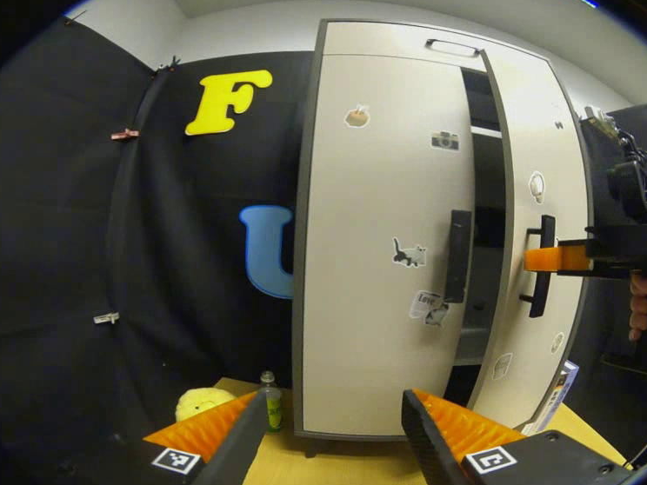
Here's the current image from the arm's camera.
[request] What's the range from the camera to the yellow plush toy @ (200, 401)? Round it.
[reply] Roughly 53 cm.
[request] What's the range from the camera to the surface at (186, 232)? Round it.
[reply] Roughly 80 cm.
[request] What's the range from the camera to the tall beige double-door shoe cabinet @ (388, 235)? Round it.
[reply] Roughly 40 cm.
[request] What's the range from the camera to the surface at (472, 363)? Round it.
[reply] Roughly 39 cm.
